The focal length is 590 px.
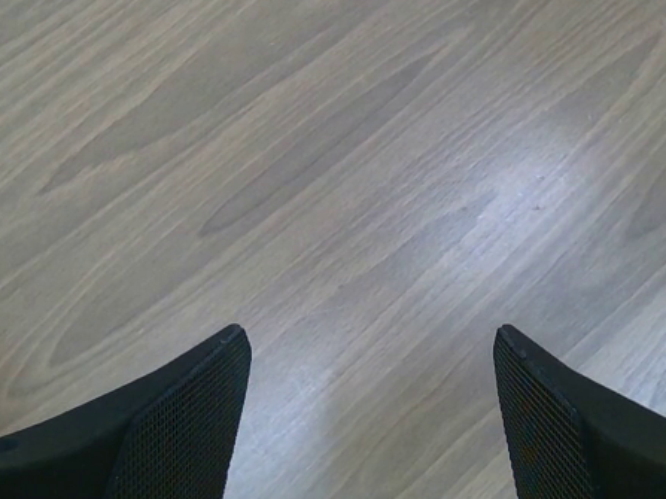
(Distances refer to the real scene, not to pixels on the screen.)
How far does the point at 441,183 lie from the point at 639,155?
0.107m

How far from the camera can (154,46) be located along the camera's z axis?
0.333 meters

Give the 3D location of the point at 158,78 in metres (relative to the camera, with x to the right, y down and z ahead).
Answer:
(-0.093, -0.093, 0.329)

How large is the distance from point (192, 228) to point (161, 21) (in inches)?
4.80

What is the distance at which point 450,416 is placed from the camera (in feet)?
0.898

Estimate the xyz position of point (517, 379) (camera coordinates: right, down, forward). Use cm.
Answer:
(3.9, 2.7, 11.9)

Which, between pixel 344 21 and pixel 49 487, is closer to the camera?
pixel 49 487

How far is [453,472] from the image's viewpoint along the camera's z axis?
0.878ft

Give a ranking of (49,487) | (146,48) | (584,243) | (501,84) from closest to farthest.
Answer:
(49,487), (584,243), (501,84), (146,48)

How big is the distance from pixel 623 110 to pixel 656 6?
6.9cm

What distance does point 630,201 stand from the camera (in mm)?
290

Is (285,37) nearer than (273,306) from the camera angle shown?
No

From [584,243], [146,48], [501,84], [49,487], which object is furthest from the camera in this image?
[146,48]

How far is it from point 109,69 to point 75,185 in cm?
6.7

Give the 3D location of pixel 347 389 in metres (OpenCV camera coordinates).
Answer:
(0.008, 0.068, 0.281)

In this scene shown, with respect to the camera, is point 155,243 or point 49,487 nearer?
point 49,487

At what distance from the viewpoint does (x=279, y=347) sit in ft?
0.948

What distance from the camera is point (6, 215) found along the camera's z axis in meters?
0.317

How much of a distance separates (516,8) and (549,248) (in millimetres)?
139

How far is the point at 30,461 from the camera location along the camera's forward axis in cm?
7.0

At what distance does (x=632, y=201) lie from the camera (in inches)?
11.40

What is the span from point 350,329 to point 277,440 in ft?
0.205

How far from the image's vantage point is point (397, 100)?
314mm
